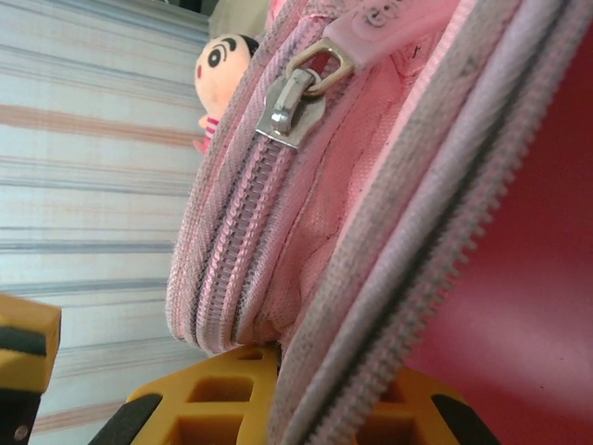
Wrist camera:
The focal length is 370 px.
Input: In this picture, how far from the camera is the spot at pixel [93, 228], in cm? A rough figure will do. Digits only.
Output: 66
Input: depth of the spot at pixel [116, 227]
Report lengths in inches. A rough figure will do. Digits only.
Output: 27
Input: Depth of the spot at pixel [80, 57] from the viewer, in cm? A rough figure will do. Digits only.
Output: 66
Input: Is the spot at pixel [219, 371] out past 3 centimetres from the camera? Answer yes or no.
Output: yes
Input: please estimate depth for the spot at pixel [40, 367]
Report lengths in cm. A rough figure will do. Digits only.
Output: 15
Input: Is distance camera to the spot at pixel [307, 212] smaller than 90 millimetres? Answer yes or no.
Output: yes
